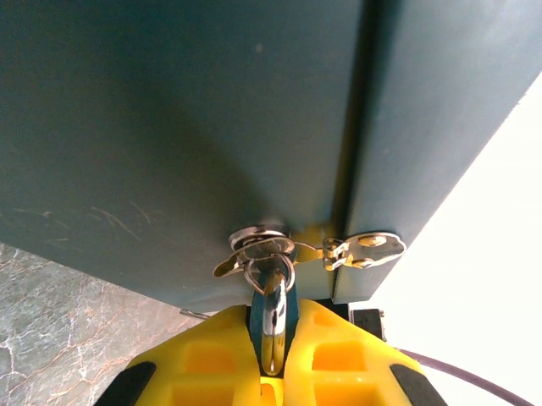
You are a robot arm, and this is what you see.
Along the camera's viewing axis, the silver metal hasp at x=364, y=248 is 3.4 inches out.
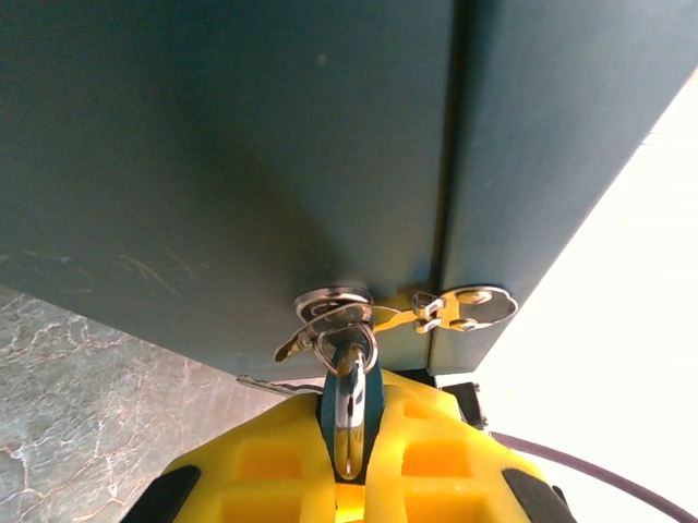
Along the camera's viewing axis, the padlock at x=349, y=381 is 2.6 inches out.
